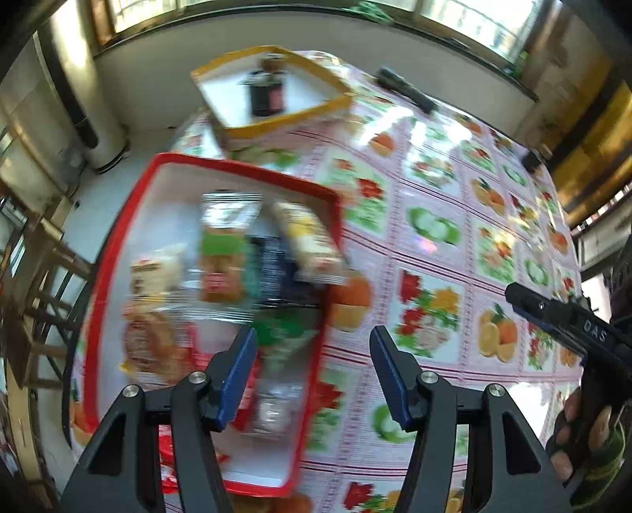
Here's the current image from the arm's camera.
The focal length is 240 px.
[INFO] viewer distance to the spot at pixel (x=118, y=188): 116 cm
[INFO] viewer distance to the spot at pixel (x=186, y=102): 117 cm
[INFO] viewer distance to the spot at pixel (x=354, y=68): 42 cm
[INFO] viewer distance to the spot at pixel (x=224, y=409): 6 cm
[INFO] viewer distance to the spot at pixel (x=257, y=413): 16 cm
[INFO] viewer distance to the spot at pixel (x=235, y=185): 22 cm
